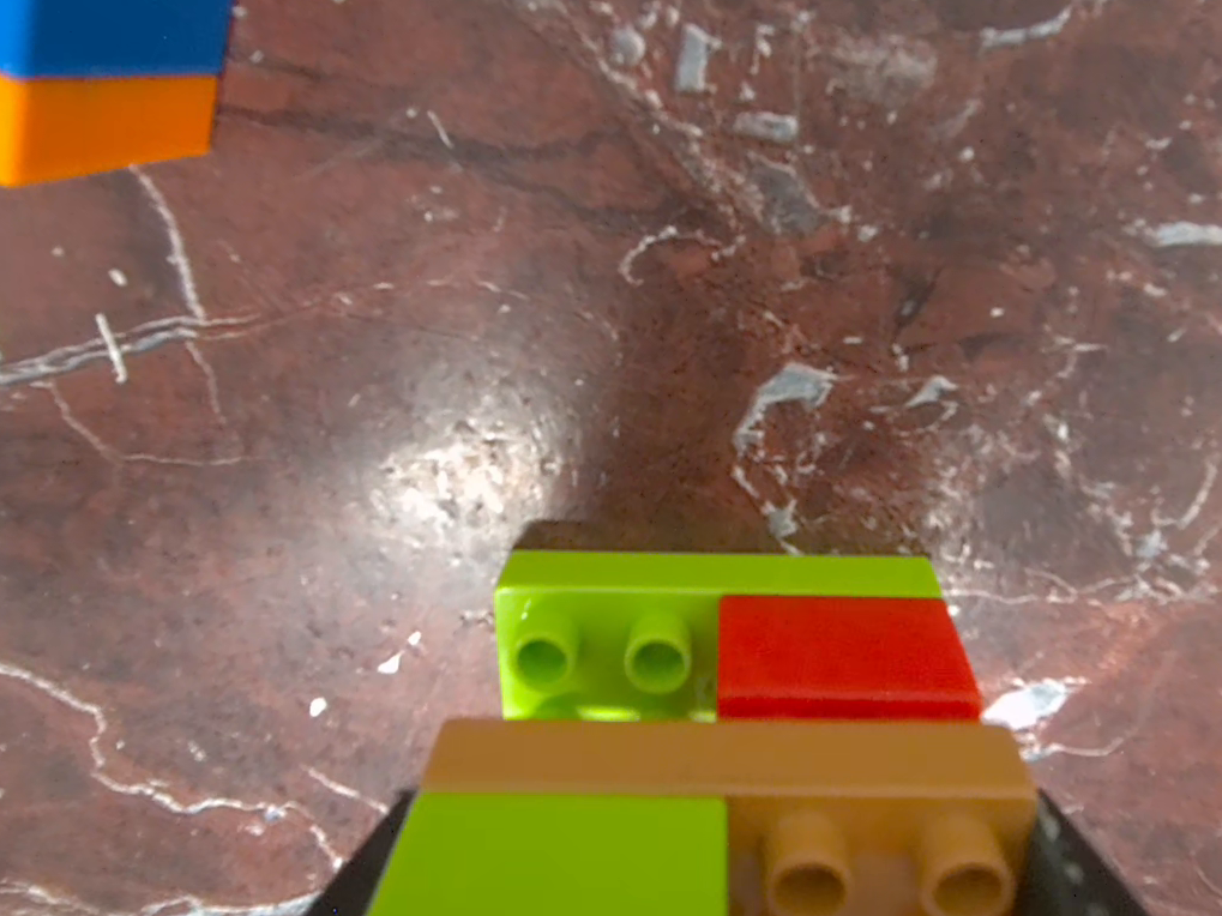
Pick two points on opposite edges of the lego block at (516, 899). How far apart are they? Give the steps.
Physical span ≈ 3.2 cm
Edge pixels: (375, 896), (726, 904)
Apparent span = √((726 − 375)² + (904 − 896)²) = 351 px
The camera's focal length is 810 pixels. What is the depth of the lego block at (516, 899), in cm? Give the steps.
Distance from the camera = focal length × physical span ÷ apparent span = 810 × 3.2 ÷ 351 = 7.4 cm
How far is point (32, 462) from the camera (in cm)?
12.0
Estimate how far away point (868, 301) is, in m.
0.110
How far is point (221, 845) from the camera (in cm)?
14.3
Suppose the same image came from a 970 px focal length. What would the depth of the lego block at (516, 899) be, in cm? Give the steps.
Distance from the camera = focal length × physical span ÷ apparent span = 970 × 3.2 ÷ 351 = 8.8 cm
